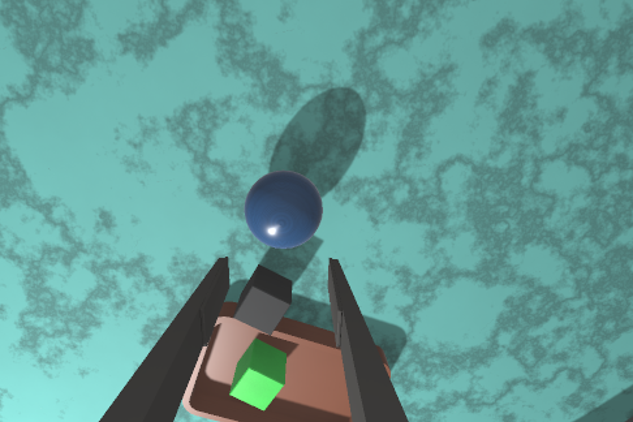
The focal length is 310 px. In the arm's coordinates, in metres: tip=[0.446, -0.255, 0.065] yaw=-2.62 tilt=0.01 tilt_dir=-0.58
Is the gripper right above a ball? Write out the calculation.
Ball: pixel (283, 209)
Going straight down, the gripper lands at: (284, 229)
Gap right in the image ≈ -0.001 m
Gap up in the image ≈ 0.014 m
Image right, in the arm's axes = (cos(yaw), sin(yaw)) = (cos(-2.62), sin(-2.62)) = (-0.867, -0.498)
Image up, in the arm's axes = (-sin(yaw), cos(yaw)) = (0.498, -0.867)
Move = gap right × image right + gap up × image up = -0.001 × (-0.867, -0.498) + 0.014 × (0.498, -0.867) = (0.008, -0.012) m
Goal = tip + move = (0.446, -0.255) + (0.008, -0.012) = (0.454, -0.267) m
Length of the move = √(0.008² + (-0.012)²) = 0.014 m
Lined up (within 0.02 m)? 0.014 < 0.02, so yes
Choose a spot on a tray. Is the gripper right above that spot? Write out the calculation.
Tray: pixel (302, 395)
Going straight down, the gripper lands at: (284, 229)
Gap right in the image ≈ 0.015 m
Gap up in the image ≈ -0.212 m
Image right, in the arm's axes = (cos(yaw), sin(yaw)) = (cos(-2.62), sin(-2.62)) = (-0.867, -0.498)
Image up, in the arm's axes = (-sin(yaw), cos(yaw)) = (0.498, -0.867)
Move = gap right × image right + gap up × image up = 0.015 × (-0.867, -0.498) + (-0.212) × (0.498, -0.867) = (-0.119, 0.176) m
Goal = tip + move = (0.446, -0.255) + (-0.119, 0.176) = (0.327, -0.079) m
Length of the move = √((-0.119)² + 0.176²) = 0.212 m
Lined up (within 0.02 m)? 0.212 ≥ 0.02, so no
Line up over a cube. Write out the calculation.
Cube: pixel (265, 300)
Going straight down, the gripper lands at: (284, 229)
Gap right in the image ≈ -0.018 m
Gap up in the image ≈ -0.073 m
Image right, in the arm's axes = (cos(yaw), sin(yaw)) = (cos(-2.62), sin(-2.62)) = (-0.867, -0.498)
Image up, in the arm's axes = (-sin(yaw), cos(yaw)) = (0.498, -0.867)
Move = gap right × image right + gap up × image up = -0.018 × (-0.867, -0.498) + (-0.073) × (0.498, -0.867) = (-0.021, 0.072) m
Goal = tip + move = (0.446, -0.255) + (-0.021, 0.072) = (0.425, -0.183) m
Length of the move = √((-0.021)² + 0.072²) = 0.075 m
Already lined up (within 0.02 m)? 0.075 ≥ 0.02, so no
